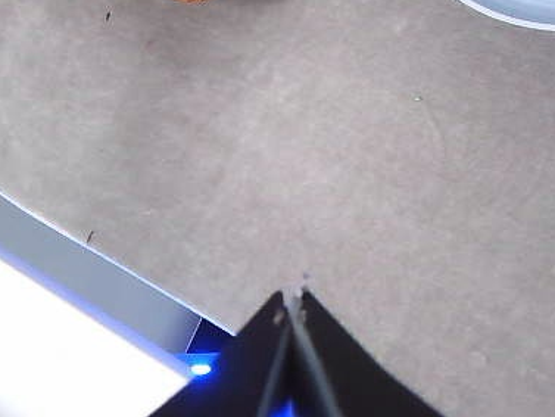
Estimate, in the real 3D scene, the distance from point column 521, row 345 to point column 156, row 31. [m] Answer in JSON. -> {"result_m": 0.308}
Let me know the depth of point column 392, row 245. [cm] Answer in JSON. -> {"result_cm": 38.4}
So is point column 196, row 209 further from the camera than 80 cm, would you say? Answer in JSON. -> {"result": false}
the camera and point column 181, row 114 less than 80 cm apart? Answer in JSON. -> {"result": true}
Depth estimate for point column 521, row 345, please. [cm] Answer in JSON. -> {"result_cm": 35.3}
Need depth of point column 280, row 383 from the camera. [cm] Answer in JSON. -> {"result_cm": 10.7}
